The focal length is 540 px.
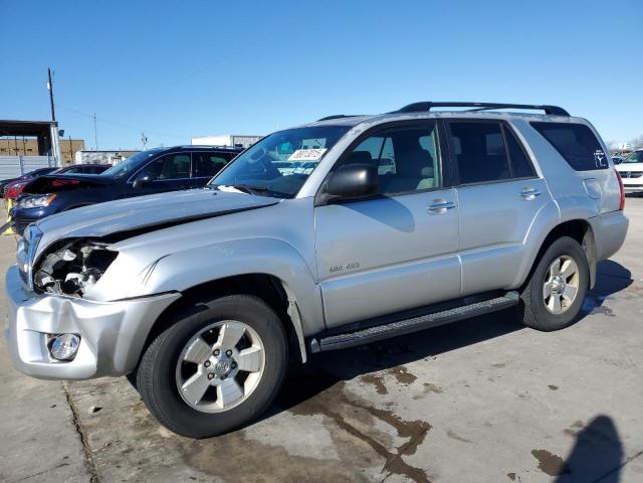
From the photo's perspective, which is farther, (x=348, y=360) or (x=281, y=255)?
(x=348, y=360)

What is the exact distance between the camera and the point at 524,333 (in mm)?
4773

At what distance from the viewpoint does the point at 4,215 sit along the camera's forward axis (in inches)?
615

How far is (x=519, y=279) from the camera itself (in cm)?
439

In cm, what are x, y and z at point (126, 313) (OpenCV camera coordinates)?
(-98, 36, 270)

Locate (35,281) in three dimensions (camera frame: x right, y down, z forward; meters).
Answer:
(-1.64, 0.23, 3.07)

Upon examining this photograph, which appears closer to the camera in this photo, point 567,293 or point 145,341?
point 145,341

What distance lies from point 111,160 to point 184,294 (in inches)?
1647

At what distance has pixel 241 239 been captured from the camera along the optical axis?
3039mm

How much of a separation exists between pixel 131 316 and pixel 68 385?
1578 millimetres

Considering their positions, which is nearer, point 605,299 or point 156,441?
point 156,441

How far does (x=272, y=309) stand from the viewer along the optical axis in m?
3.28

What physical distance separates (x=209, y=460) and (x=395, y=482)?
3.26 ft

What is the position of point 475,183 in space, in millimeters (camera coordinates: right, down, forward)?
(1183, -443, 4117)

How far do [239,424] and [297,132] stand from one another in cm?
224

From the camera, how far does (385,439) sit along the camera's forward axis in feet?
9.99

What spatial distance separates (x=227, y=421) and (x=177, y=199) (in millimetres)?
1452

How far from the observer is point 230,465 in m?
2.83

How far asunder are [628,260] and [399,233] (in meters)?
5.82

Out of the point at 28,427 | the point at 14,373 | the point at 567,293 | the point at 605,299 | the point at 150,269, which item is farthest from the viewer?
the point at 605,299

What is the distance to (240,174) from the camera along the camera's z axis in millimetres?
4246

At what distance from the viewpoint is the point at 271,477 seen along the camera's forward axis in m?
2.71

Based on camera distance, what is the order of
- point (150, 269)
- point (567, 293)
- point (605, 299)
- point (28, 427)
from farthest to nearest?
point (605, 299), point (567, 293), point (28, 427), point (150, 269)
